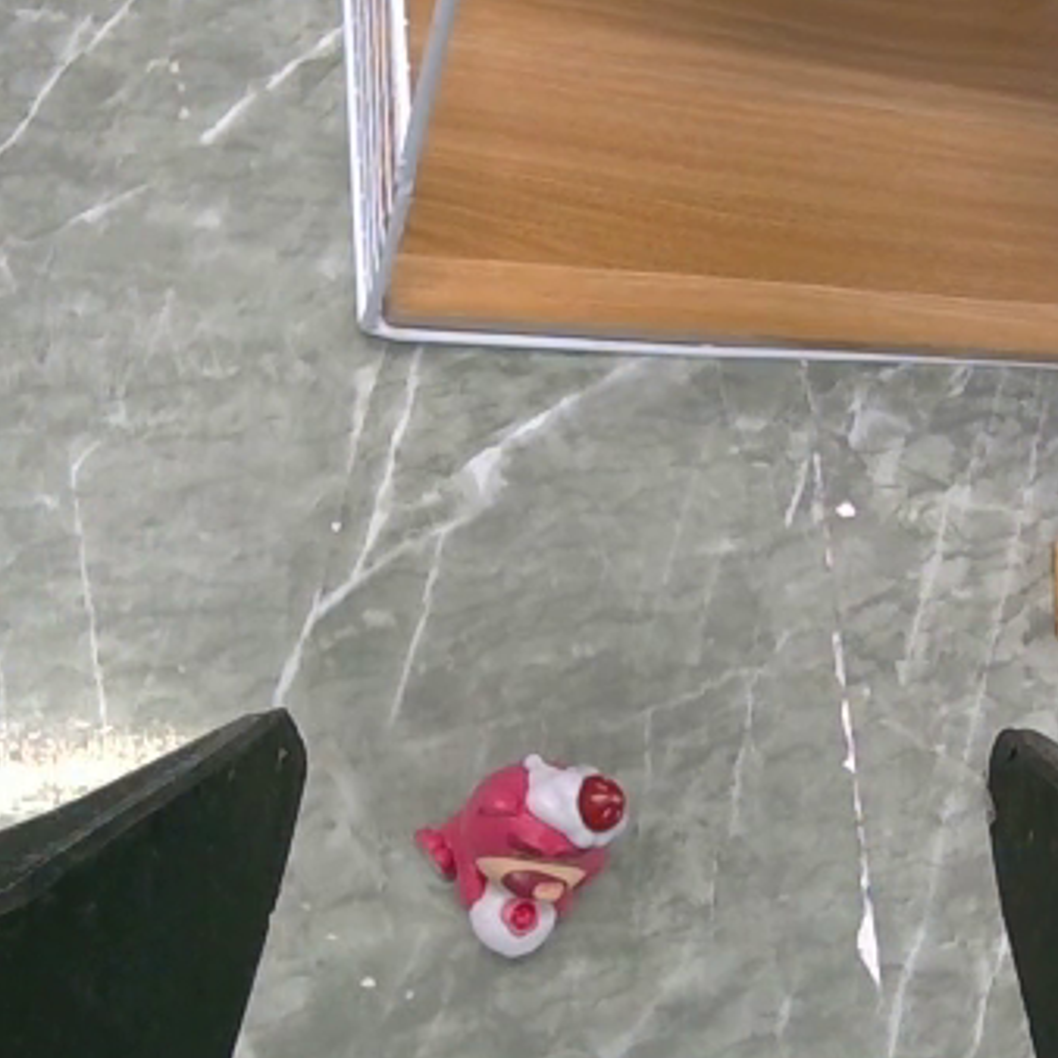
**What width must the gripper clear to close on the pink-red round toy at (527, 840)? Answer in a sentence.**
The width across the pink-red round toy at (527, 840) works out to 3.6 cm.

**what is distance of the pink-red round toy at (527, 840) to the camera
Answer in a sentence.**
From the lens, the pink-red round toy at (527, 840) is about 29.1 cm away.

